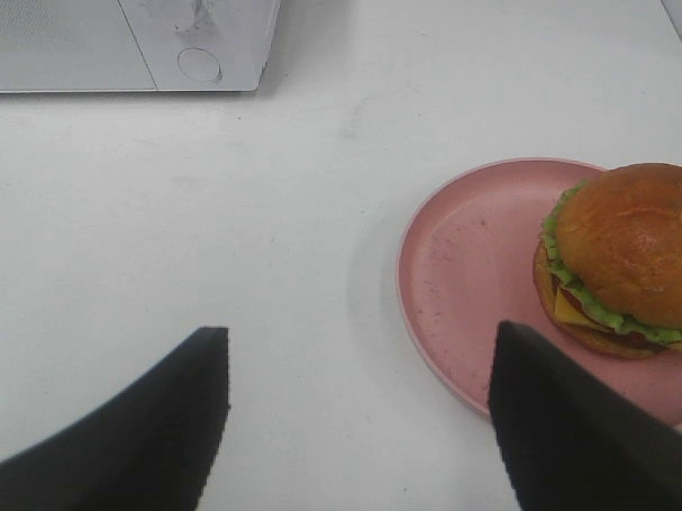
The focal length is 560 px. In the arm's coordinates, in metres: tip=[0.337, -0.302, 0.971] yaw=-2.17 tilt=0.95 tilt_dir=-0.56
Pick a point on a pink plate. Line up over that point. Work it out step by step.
Pink plate: pixel (472, 264)
Where the gripper would land: (371, 509)
Gap right in the picture ≈ 0.075 m
Gap up in the picture ≈ 0.154 m
Picture right, in the arm's axes = (cos(yaw), sin(yaw)) = (cos(-2.17), sin(-2.17)) = (-0.564, -0.826)
Picture up, in the arm's axes = (-sin(yaw), cos(yaw)) = (0.826, -0.564)
Move = gap right × picture right + gap up × picture up = 0.075 × (-0.564, -0.826) + 0.154 × (0.826, -0.564) = (0.085, -0.149) m
New position = tip + move = (0.337, -0.302) + (0.085, -0.149) = (0.422, -0.451) m
Distance to move = √(0.085² + (-0.149)²) = 0.172 m
Lined up to begin with (within 0.02 m)? 0.172 ≥ 0.02, so no
